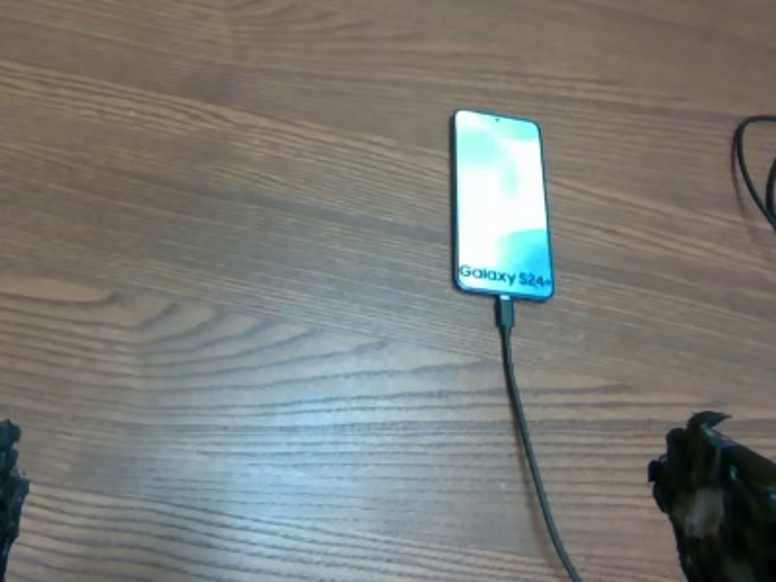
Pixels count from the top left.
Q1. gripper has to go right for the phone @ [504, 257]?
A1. yes

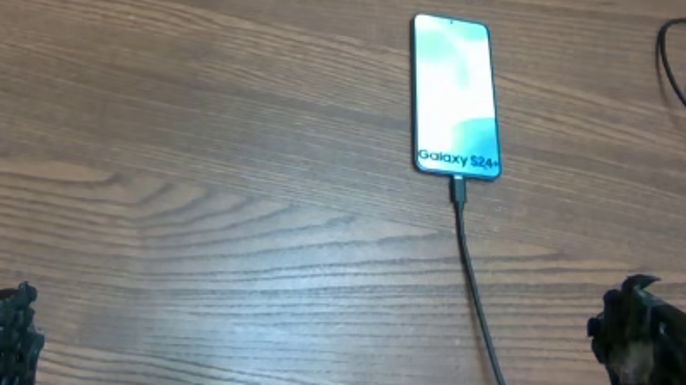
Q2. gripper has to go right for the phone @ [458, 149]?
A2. yes

